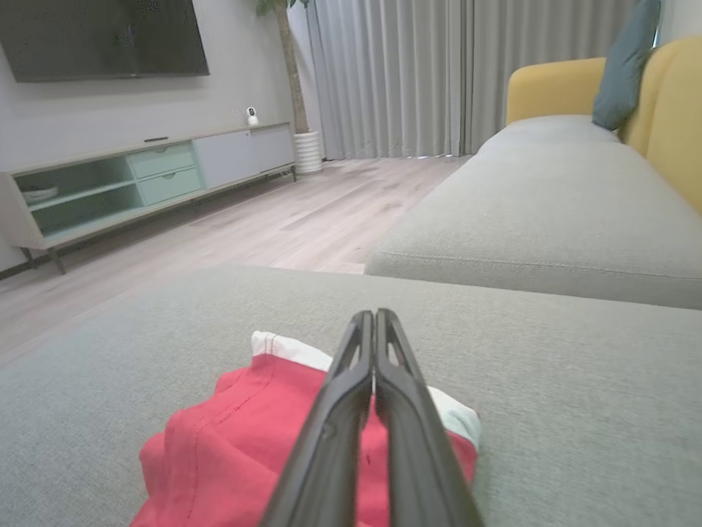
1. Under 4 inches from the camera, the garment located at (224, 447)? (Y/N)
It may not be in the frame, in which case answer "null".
N
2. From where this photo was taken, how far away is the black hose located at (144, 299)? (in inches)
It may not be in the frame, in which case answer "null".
null
